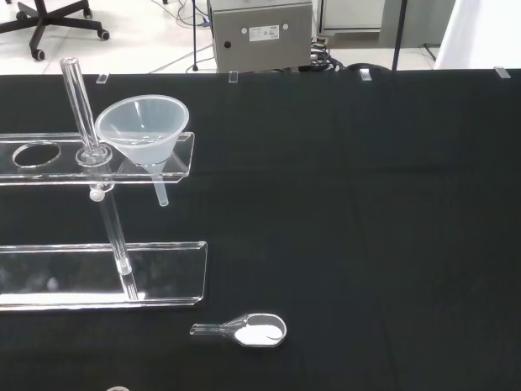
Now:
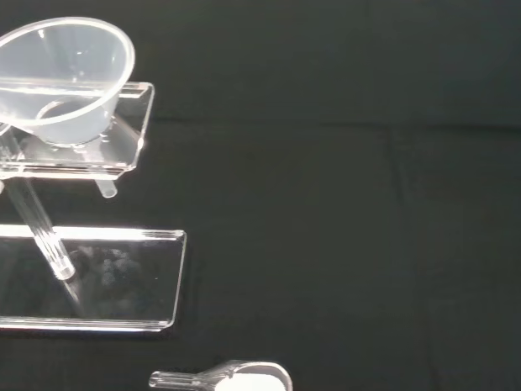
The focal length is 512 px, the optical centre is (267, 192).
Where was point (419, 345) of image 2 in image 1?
[372, 306]
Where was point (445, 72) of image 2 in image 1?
[388, 135]
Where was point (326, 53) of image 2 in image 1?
[301, 124]
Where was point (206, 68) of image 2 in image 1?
[214, 137]
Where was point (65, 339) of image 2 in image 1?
[128, 311]
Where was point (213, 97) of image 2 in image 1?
[220, 156]
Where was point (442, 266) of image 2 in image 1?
[387, 258]
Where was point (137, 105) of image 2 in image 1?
[186, 145]
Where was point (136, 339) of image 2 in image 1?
[176, 310]
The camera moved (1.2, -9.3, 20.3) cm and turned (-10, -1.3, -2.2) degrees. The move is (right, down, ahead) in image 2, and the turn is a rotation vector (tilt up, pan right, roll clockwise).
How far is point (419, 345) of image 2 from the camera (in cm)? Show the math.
Same point in image 1: (372, 306)
Lens distortion: small
Without the rotation = (372, 306) rotated by (10, 1.3, 2.2) degrees = (379, 219)
Parallax in y = 219 - 345 = -126 px
Pixels from centre = 219 - 192 = 27 px
Depth = (focal length * move down - pixels from centre * move ahead) / parallax = (512 * (-9.3) - 27 * 20.3) / (-126) = (-4761.6 - 548.1) / (-126) = -5309.7 / (-126) = 42.1 cm
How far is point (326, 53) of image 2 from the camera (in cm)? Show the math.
Same point in image 1: (301, 124)
Lens distortion: small
Without the rotation = (301, 124) rotated by (10, 1.3, 2.2) degrees = (319, 31)
Parallax in y = 31 - 53 = -22 px
Pixels from centre = 31 - 192 = -161 px
Depth = (focal length * move down - pixels from centre * move ahead) / parallax = (512 * (-9.3) - (-161) * 20.3) / (-22) = (-4761.6 - (-3268.3)) / (-22) = -1493.3 / (-22) = 67.9 cm
